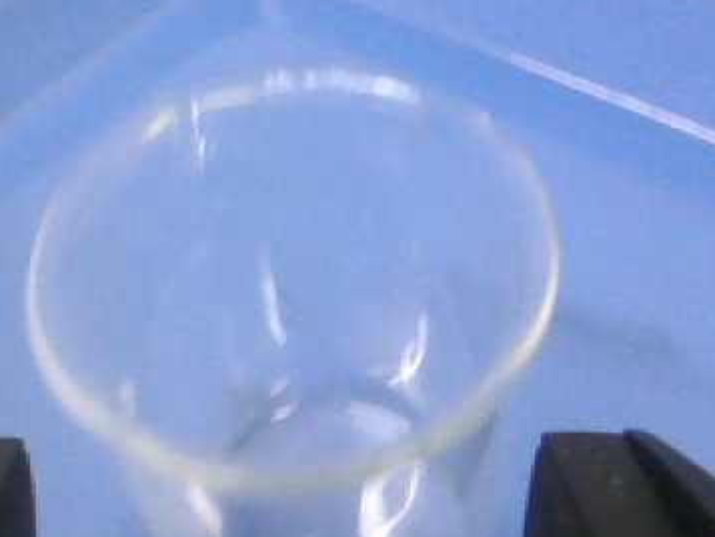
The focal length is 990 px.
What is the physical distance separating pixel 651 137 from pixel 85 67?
13.1 centimetres

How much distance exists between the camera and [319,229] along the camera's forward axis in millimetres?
162

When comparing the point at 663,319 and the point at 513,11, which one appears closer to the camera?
the point at 663,319

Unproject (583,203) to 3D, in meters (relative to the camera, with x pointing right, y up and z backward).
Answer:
(0.048, 0.014, -0.213)

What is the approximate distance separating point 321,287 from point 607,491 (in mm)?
77

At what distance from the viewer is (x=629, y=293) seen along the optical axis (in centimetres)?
19.7

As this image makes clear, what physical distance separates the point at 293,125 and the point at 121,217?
0.030 metres

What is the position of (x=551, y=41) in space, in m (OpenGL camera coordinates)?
(0.044, 0.052, -0.227)

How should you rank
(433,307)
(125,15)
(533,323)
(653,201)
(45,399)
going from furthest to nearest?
(125,15)
(653,201)
(45,399)
(433,307)
(533,323)

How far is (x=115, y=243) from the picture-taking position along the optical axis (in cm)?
14.4

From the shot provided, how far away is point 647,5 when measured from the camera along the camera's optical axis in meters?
0.211

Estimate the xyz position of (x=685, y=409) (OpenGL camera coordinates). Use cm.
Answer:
(5.8, -2.5, -18.1)

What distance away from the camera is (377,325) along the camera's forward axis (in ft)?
0.578

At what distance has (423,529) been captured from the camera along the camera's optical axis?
0.164 m

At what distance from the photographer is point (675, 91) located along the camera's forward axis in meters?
0.214

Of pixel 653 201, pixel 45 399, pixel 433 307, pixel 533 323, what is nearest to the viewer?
pixel 533 323

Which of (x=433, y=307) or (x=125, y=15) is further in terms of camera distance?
(x=125, y=15)

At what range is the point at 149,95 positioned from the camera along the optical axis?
24.2 cm

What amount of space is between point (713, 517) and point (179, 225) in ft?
0.295

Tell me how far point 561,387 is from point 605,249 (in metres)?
0.035

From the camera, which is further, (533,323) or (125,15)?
(125,15)

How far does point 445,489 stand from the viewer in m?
0.170

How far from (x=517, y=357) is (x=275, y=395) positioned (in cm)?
6.0
